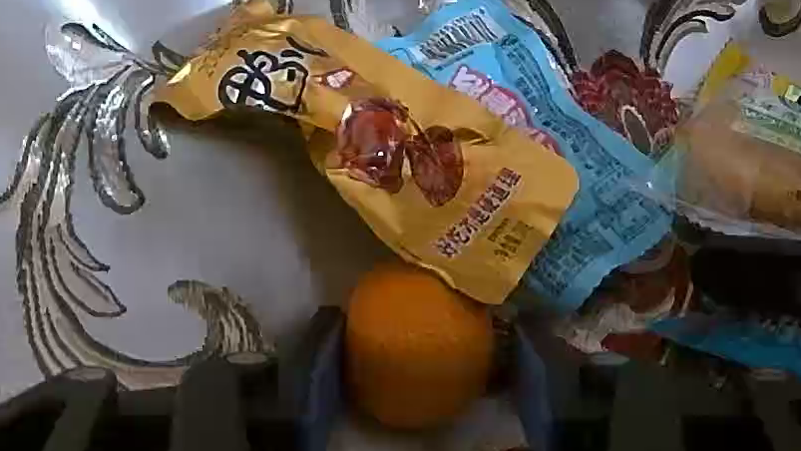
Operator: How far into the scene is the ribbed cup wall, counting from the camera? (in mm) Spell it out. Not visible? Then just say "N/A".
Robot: N/A
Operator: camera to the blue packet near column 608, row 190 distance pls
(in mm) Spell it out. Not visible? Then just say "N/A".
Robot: One hundred ninety-two millimetres.
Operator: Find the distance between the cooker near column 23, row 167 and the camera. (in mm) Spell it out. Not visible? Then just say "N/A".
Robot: N/A
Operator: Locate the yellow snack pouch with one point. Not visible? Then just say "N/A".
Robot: column 383, row 162
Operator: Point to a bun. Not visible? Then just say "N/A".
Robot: column 772, row 172
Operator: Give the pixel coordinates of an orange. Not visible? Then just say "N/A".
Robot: column 418, row 346
